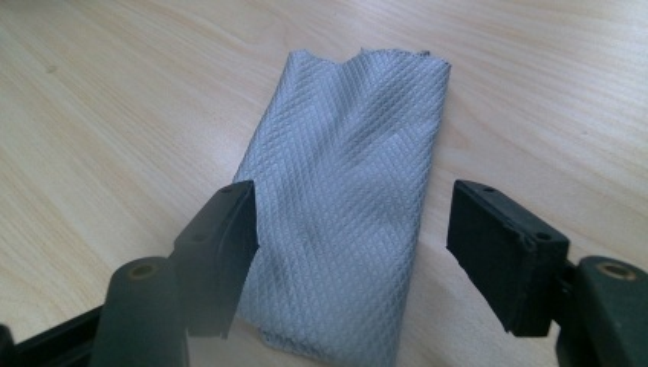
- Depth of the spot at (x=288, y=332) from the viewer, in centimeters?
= 10.0
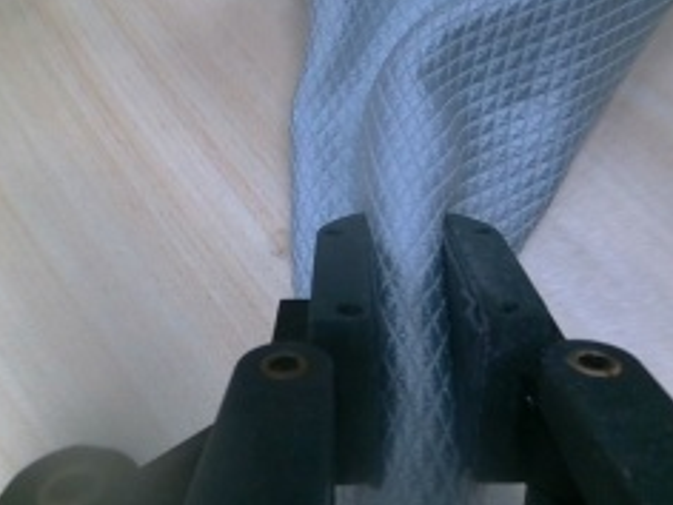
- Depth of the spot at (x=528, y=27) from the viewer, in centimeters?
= 9.3
